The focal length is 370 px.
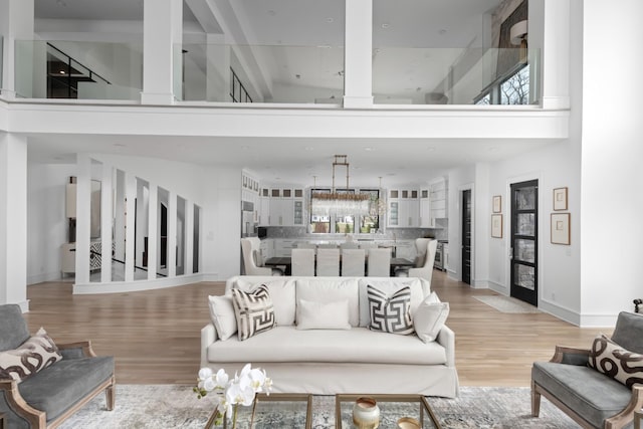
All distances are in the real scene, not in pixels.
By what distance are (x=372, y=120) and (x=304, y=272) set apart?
104 inches

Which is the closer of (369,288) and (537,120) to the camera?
(369,288)

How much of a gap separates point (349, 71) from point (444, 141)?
171 cm

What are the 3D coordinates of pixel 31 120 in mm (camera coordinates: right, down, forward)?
(-4012, -1307, 5156)

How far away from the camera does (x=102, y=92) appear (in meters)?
5.23

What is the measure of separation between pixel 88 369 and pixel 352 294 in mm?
2053

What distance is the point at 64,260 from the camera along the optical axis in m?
8.14

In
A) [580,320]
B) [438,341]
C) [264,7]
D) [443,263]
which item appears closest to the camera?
[438,341]

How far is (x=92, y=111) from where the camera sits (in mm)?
5145

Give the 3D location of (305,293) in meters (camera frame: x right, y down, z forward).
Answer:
(-0.14, 0.73, 3.41)

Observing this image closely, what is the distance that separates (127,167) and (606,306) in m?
8.03

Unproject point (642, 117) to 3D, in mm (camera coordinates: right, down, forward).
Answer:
(4191, -1272, 4863)

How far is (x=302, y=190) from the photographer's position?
11953 millimetres

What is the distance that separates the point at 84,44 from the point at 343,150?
13.5 feet

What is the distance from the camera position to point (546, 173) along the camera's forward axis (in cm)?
566

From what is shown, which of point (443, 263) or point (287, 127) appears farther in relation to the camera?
point (443, 263)

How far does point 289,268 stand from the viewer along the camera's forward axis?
6785 mm

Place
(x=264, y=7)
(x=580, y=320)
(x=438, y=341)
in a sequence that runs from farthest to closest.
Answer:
1. (x=264, y=7)
2. (x=580, y=320)
3. (x=438, y=341)

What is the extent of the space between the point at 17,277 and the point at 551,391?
21.6 ft

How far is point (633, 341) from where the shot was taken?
7.91 feet

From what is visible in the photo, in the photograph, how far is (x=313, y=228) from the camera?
12.2 meters

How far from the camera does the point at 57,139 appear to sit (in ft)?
18.3

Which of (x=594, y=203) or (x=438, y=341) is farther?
(x=594, y=203)
